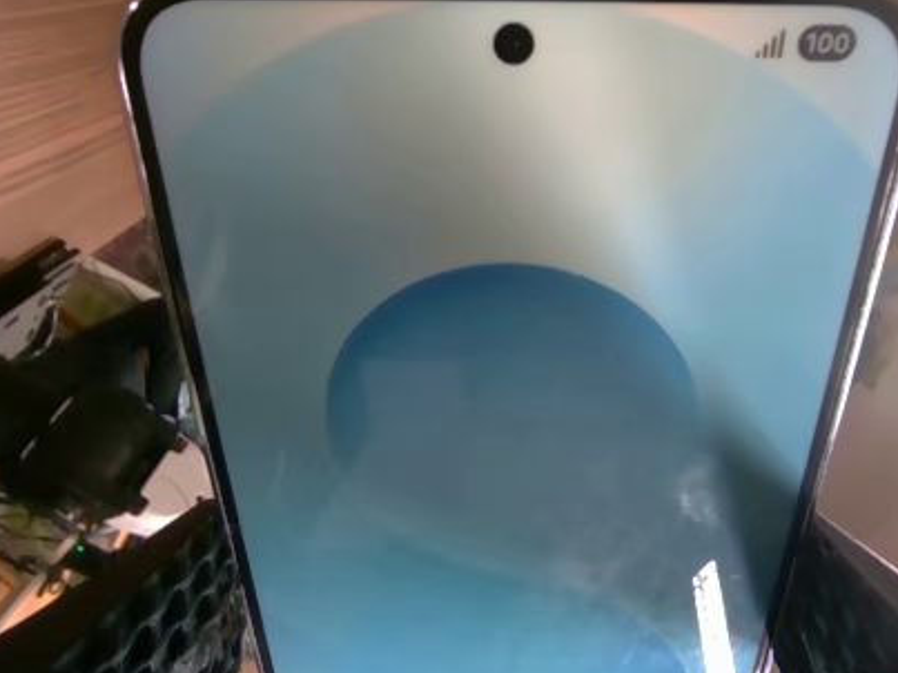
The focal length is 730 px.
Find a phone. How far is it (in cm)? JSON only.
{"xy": [524, 188], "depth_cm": 6.7}
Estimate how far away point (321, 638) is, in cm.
9.3
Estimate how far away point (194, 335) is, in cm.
7.5
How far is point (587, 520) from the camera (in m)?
0.084
